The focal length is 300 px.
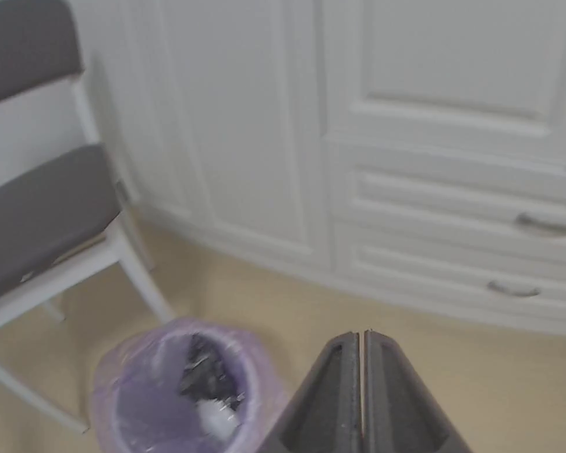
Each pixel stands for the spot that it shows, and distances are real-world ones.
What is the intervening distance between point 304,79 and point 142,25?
0.399 metres

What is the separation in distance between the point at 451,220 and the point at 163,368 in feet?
1.766

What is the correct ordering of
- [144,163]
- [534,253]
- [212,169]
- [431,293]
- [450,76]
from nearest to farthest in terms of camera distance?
[450,76] < [534,253] < [431,293] < [212,169] < [144,163]

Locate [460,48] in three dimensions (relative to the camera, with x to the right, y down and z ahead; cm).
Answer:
(21.8, -22.5, 29.5)

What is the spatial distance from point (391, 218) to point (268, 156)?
0.873 ft

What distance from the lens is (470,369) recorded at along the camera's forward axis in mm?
553

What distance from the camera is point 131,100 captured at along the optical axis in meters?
0.717

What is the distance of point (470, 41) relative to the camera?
0.283 metres

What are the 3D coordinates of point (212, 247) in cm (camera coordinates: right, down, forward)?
(-22.2, 6.7, 97.6)

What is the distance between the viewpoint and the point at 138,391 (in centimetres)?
44.6

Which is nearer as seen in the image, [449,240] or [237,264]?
[449,240]

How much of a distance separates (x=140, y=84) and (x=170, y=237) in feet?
1.783

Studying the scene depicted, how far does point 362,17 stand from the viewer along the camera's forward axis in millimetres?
336

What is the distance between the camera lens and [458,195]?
427 mm

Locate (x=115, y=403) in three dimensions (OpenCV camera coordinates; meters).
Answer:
(-0.261, 0.265, 0.413)

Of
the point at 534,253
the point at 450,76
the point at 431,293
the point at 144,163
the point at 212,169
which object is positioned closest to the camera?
the point at 450,76

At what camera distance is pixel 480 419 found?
1.551 feet

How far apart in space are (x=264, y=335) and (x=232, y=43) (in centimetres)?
63.2

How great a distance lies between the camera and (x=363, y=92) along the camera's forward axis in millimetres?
408

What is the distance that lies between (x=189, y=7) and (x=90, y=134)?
1.280 feet

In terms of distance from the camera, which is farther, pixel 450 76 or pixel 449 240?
pixel 449 240

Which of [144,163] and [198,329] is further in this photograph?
[144,163]

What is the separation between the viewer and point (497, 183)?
0.378m
